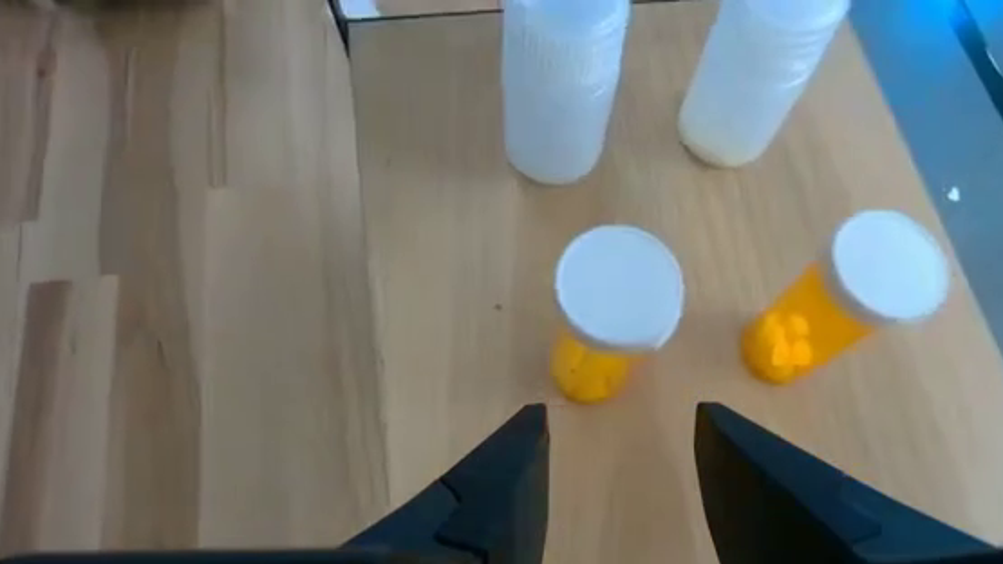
In the image, which direction should the white cap at column 618, row 270 be nudged to increase its distance from the yellow bottle at column 875, row 286, left or right?

left

Working leftmost-first in the camera view, which should be grasped before the other, the yellow bottle at column 875, row 286 or the white cap at column 618, row 270?

the white cap

